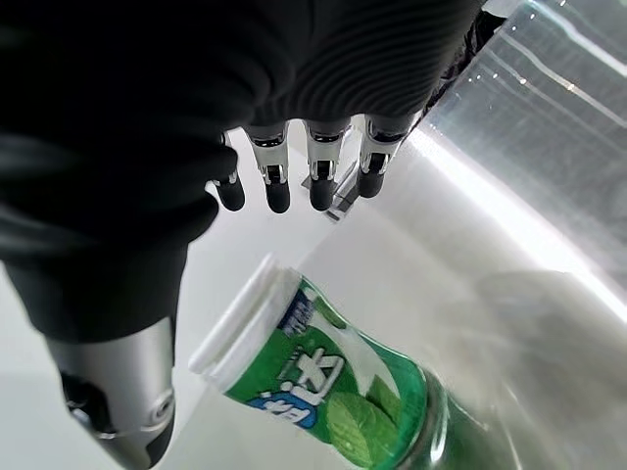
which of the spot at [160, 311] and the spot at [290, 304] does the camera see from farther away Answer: The spot at [290, 304].
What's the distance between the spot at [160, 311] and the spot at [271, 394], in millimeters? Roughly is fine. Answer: 40 millimetres.
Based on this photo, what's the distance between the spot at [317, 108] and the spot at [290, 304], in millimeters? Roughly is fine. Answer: 52 millimetres.
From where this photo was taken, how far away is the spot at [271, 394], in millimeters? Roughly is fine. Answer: 84 millimetres.
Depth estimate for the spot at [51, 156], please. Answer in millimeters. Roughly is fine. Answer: 42 millimetres.
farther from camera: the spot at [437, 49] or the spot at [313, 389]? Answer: The spot at [313, 389].
